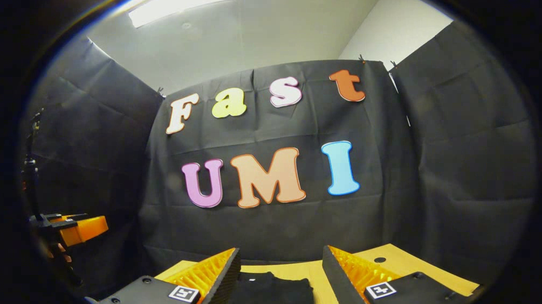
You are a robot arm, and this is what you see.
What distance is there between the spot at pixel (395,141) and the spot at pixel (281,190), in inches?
I'd say 28.6 in.
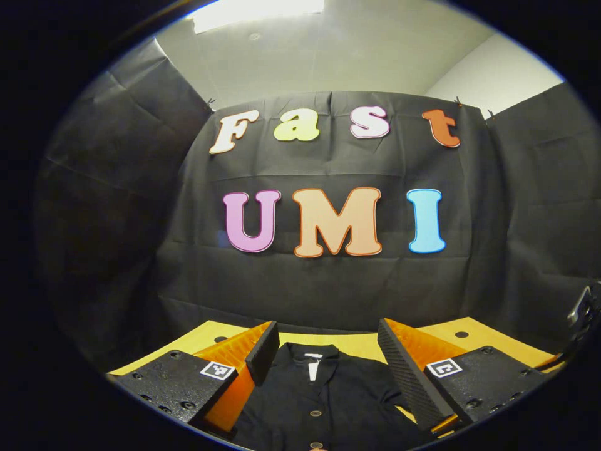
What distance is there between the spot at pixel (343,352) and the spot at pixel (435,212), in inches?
I'd say 26.6 in.
